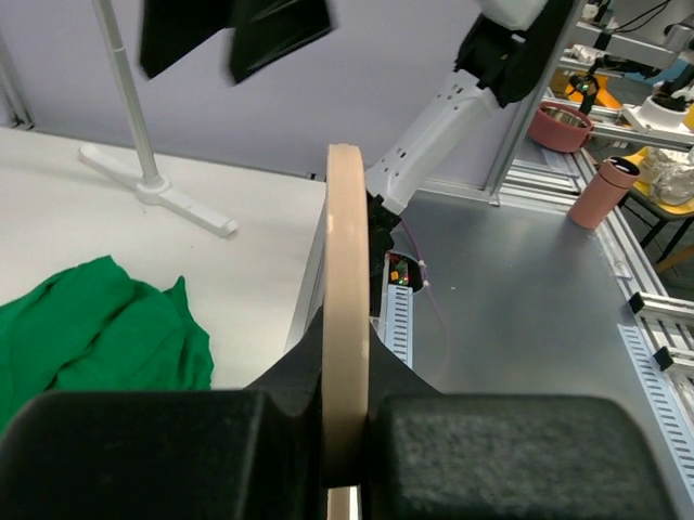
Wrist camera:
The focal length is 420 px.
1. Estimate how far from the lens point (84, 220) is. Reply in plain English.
Looks like 68.0 centimeters.
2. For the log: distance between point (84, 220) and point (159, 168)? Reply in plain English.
Roughly 18.2 centimeters.
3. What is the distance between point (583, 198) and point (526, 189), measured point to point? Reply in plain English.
Looks like 12.2 centimeters.
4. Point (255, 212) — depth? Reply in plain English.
75.0 centimeters or so.
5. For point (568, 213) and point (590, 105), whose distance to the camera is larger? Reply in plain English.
Probably point (590, 105).
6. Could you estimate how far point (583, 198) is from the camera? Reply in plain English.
84.2 centimeters, roughly.
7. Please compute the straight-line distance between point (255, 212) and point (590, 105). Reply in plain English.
Around 100.7 centimeters, point to point.
